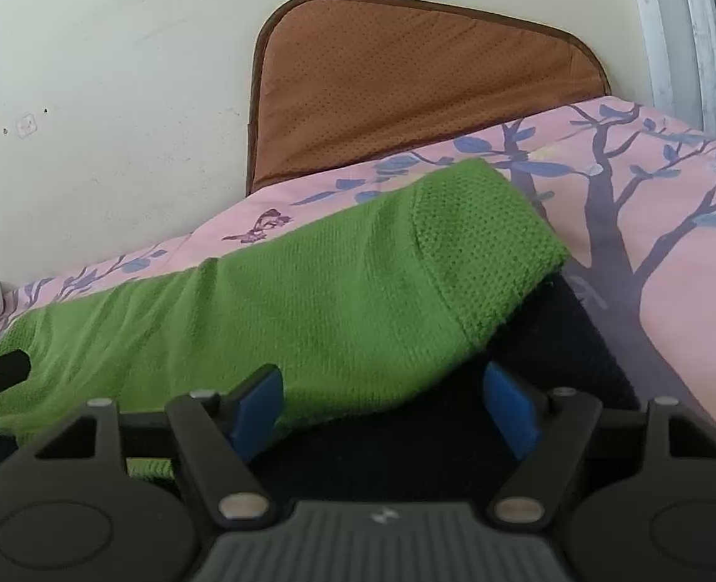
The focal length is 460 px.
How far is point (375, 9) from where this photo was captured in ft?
1.324

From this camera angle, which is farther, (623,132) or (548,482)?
(623,132)

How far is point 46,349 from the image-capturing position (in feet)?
0.888

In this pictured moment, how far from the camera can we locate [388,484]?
0.439 ft

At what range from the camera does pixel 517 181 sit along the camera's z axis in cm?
30.1

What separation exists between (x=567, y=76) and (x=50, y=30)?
599mm

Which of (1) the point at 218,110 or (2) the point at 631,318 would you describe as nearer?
(2) the point at 631,318

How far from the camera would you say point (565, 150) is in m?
0.319

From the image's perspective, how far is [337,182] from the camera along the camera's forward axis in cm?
44.2

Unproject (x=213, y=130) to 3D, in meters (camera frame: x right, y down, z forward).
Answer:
(-0.160, -0.174, 0.475)

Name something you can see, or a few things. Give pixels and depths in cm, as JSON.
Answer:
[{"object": "brown cushion", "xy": [410, 80], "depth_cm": 43.7}, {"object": "dark navy cloth", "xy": [454, 449], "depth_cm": 13.6}]

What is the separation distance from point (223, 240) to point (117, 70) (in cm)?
24.8

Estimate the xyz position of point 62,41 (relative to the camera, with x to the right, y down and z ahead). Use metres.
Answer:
(-0.351, -0.282, 0.406)

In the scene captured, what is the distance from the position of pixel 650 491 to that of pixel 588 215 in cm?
20.9

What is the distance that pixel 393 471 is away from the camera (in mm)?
137

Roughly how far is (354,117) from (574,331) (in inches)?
14.41

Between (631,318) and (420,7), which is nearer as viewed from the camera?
(631,318)

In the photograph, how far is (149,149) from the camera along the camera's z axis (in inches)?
18.96
